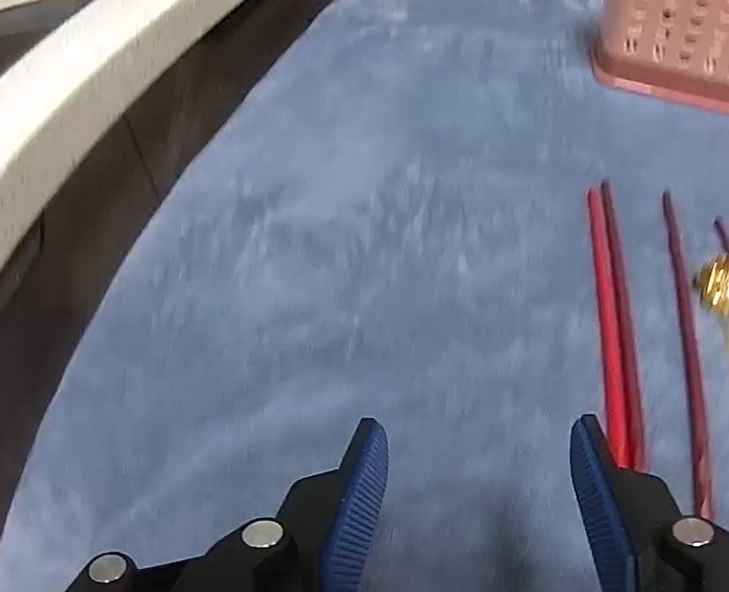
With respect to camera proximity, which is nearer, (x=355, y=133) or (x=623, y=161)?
(x=623, y=161)

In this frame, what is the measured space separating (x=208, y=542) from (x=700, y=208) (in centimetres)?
28.9

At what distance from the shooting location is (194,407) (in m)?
0.222

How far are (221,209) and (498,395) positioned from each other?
0.176 meters

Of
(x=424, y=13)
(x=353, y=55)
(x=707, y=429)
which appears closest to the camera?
(x=707, y=429)

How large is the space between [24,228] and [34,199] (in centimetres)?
1.7

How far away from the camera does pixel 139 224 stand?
1.259ft

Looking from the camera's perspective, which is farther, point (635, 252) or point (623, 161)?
point (623, 161)

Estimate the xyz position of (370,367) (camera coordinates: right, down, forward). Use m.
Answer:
(0.002, 0.029, 0.222)

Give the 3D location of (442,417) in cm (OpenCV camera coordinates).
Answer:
(2.9, 4.7, 20.6)

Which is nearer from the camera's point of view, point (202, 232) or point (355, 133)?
point (202, 232)

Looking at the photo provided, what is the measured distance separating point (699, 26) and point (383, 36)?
0.230m

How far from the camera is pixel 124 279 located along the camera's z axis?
269mm

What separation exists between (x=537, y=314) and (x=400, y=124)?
0.151 metres

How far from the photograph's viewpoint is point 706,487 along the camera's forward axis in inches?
6.61

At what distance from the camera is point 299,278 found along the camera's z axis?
0.832ft

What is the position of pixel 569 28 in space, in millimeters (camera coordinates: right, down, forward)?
(156, -217, 376)

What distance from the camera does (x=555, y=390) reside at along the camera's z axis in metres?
0.205

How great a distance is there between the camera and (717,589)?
5.3 centimetres

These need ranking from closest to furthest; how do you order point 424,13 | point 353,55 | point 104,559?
point 104,559 < point 353,55 < point 424,13

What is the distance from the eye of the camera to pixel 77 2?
0.380 metres

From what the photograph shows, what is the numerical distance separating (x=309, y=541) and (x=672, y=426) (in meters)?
0.170

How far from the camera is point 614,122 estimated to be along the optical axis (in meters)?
0.300
